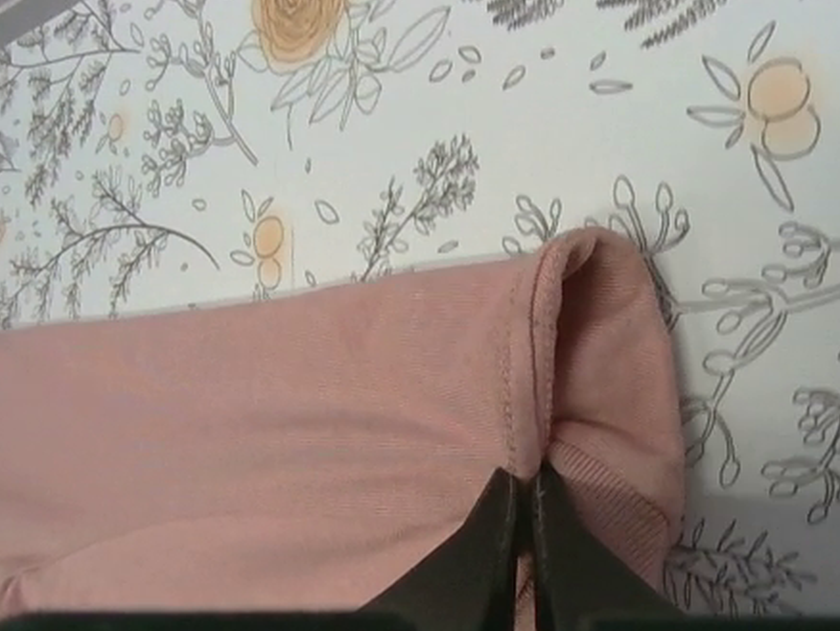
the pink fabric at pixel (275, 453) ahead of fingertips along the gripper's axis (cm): 3
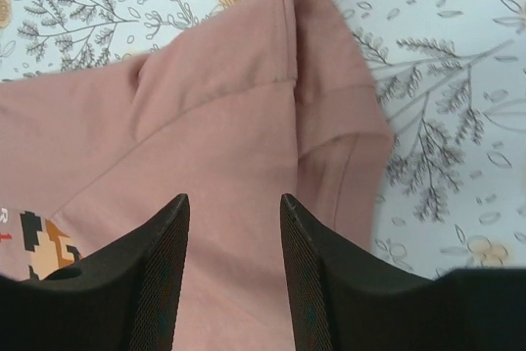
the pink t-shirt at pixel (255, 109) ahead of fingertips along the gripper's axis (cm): 7
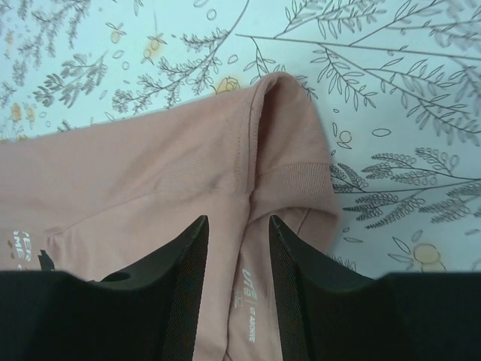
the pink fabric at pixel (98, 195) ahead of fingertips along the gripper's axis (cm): 7
